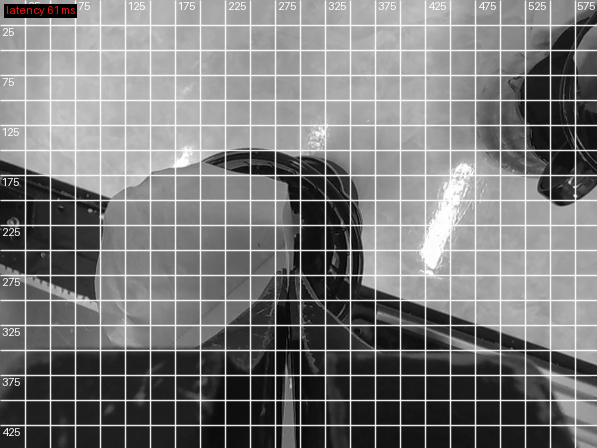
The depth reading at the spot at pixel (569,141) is 17.7 centimetres.
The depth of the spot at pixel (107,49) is 38.8 centimetres.
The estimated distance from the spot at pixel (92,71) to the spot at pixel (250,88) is 18.2 centimetres.
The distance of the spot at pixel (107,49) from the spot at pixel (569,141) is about 42.5 centimetres.
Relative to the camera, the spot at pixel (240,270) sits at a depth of 15.4 centimetres.
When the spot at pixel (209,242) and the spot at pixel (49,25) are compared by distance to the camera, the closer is the spot at pixel (209,242).
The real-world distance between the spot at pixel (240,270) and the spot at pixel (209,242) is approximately 1.7 centimetres.
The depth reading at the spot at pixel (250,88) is 36.6 centimetres.
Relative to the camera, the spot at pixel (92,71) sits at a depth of 39.6 centimetres.
